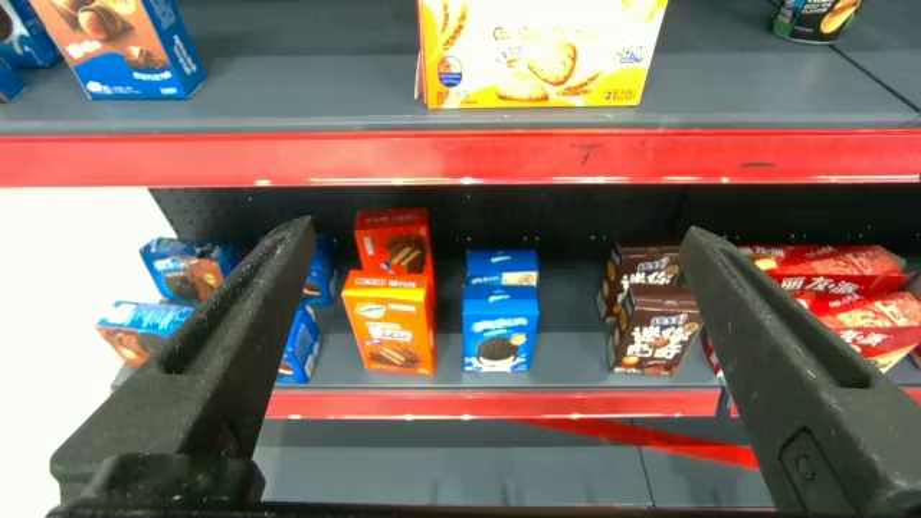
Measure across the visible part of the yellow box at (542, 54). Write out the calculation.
Physical size ≈ 16.6 cm
Edges: (420, 54), (651, 54)
Size in pixels = 651 - 420 = 231 px
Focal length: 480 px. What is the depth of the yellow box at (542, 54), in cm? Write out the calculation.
Depth = focal length * physical size / size in pixels = 480 * 16.6 / 231 = 34.5 cm
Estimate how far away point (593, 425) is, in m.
1.020
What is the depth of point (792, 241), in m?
0.839
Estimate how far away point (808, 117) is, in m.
0.358
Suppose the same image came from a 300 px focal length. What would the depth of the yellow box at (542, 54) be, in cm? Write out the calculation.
Depth = focal length * physical size / size in pixels = 300 * 16.6 / 231 = 21.6 cm
